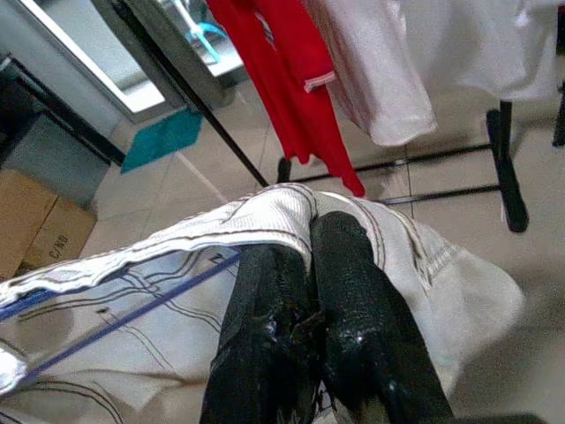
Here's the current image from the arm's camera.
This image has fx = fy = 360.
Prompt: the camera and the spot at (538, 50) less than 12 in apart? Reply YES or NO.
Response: NO.

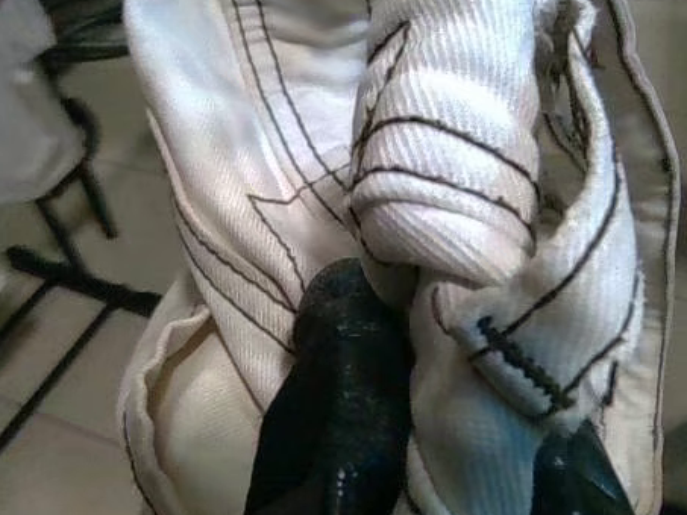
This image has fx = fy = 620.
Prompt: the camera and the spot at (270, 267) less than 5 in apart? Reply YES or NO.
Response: YES.

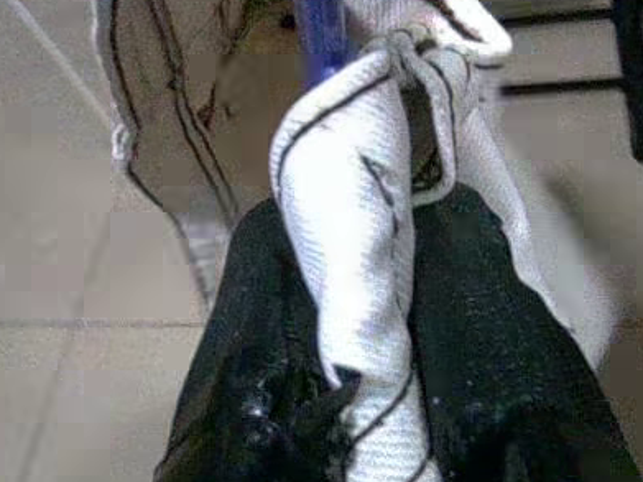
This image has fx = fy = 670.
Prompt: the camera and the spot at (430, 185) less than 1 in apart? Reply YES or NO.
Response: NO.

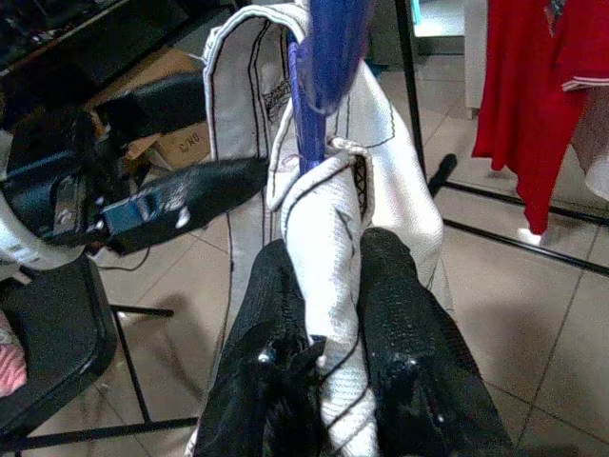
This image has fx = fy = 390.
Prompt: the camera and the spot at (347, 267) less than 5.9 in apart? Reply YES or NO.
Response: YES.

